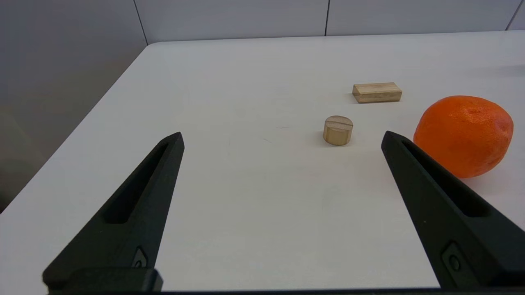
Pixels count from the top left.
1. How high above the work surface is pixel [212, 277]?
0.0 cm
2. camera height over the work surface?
19.7 cm
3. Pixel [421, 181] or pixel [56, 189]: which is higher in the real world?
pixel [421, 181]
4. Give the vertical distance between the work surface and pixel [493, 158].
4.0 cm
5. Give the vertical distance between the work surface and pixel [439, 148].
3.7 cm
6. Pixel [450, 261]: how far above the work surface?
12.1 cm
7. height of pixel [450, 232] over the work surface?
12.7 cm
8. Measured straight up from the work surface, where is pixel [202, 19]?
4.2 cm
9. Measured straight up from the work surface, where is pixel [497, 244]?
13.5 cm
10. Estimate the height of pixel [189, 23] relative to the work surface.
3.5 cm
